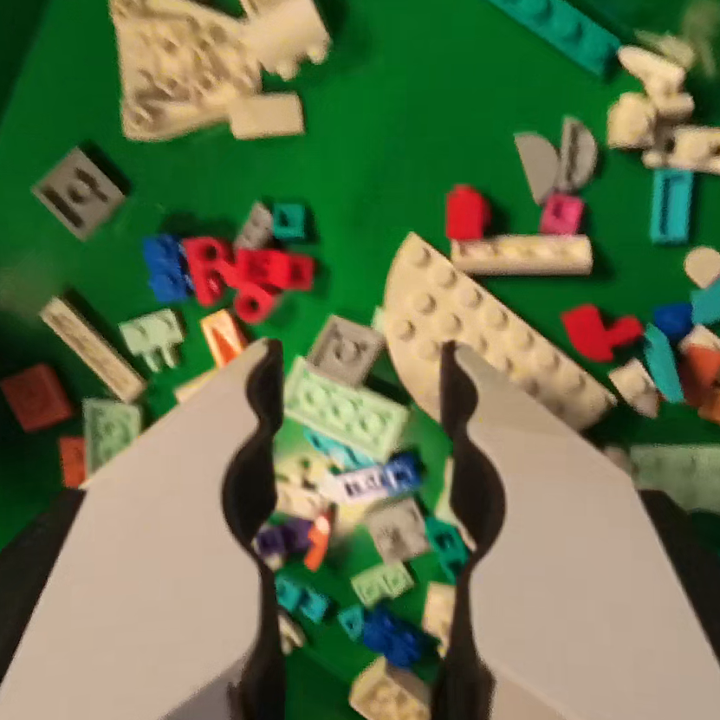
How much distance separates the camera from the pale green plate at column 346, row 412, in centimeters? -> The camera is 19 cm from the pale green plate at column 346, row 412.
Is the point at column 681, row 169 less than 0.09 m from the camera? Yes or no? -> no
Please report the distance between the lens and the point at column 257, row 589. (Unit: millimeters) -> Maybe 77 mm.
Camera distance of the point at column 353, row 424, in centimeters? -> Approximately 19 cm.
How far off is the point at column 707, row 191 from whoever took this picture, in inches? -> Depth: 6 in.
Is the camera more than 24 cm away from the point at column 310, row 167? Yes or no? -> no
